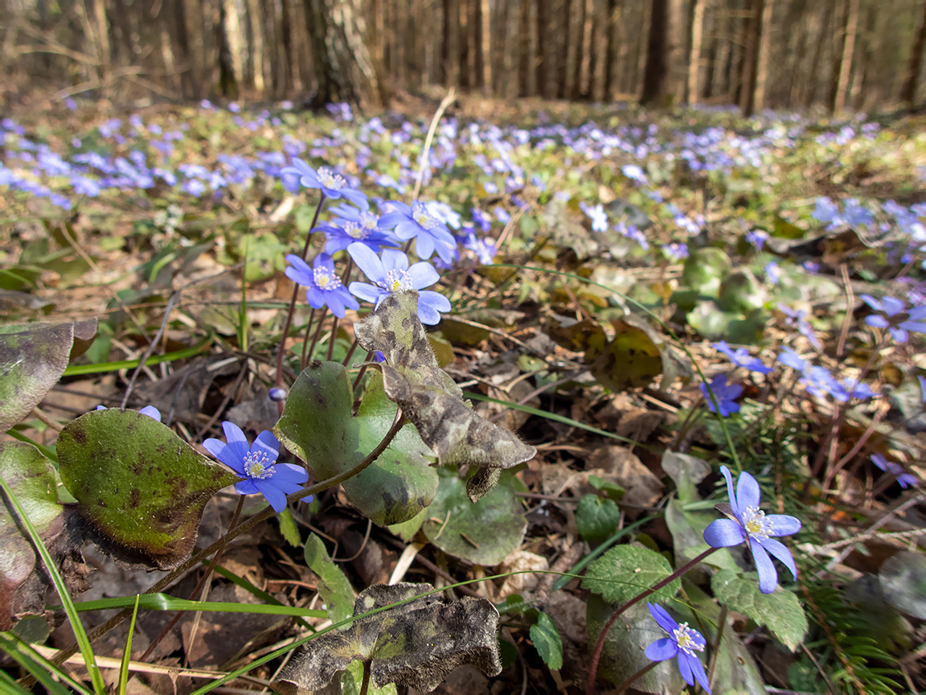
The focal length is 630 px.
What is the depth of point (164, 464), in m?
0.133
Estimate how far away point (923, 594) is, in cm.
19.0
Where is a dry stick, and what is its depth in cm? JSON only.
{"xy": [238, 532], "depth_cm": 13.8}
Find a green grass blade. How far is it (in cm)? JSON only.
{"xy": [193, 605], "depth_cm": 13.7}
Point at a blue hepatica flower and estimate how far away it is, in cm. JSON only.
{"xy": [753, 529], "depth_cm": 14.6}
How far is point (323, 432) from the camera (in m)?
0.149
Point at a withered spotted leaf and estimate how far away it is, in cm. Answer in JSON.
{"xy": [436, 396], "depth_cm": 12.6}
